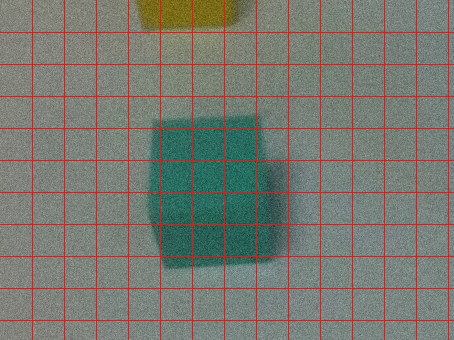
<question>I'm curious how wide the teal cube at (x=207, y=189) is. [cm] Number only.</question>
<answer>4.1</answer>
